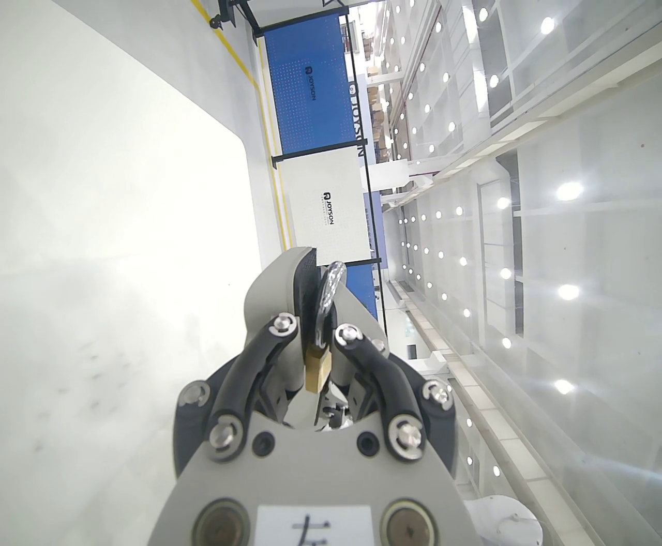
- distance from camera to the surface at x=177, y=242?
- about 0.34 m
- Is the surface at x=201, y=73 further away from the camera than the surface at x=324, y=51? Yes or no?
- no
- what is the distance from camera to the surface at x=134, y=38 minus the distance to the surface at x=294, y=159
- about -1.92 m
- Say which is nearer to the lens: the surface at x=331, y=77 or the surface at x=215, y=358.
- the surface at x=215, y=358
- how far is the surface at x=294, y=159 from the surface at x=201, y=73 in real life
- about 1.45 m
